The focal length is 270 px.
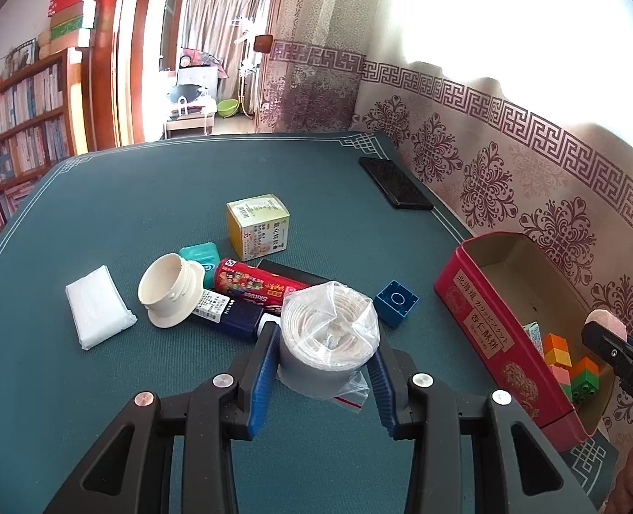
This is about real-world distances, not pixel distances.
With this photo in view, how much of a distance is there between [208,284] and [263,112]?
0.456 metres

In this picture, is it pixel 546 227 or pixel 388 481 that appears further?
pixel 546 227

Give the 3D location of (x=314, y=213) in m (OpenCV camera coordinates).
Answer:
(-0.003, -0.056, 0.346)

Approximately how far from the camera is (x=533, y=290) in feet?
0.975

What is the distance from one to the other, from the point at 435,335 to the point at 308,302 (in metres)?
0.184

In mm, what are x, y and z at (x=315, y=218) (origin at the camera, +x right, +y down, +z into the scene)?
(-1, -48, 338)

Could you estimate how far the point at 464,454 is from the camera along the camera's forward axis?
0.146 meters

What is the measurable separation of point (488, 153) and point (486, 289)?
0.244 meters

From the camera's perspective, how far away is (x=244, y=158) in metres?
0.438

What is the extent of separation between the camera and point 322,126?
57.7 centimetres

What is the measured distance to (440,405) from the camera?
0.206 ft

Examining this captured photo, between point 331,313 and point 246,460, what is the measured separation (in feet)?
0.416

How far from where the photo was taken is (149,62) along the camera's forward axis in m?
1.611

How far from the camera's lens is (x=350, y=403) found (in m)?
0.116

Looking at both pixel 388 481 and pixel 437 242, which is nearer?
pixel 388 481

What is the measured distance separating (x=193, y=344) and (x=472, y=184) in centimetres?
43.7

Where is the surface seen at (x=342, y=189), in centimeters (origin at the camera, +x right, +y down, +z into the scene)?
(3.9, -10.3, 40.6)

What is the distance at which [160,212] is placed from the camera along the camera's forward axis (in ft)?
0.993

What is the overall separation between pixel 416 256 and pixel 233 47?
4.818 m

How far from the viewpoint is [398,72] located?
467 mm

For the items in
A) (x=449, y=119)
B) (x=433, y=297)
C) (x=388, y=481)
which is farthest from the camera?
(x=449, y=119)

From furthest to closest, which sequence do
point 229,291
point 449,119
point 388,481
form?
point 449,119, point 229,291, point 388,481

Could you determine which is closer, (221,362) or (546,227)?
(221,362)
